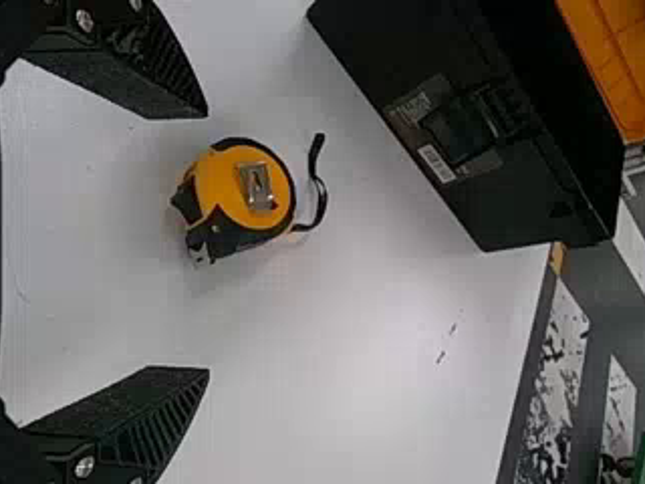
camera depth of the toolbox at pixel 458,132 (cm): 39.5
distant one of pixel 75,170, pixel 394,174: pixel 394,174
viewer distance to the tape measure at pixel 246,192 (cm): 29.2
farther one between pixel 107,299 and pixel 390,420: pixel 390,420
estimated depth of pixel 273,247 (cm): 34.3
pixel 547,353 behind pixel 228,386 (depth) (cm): 171.5
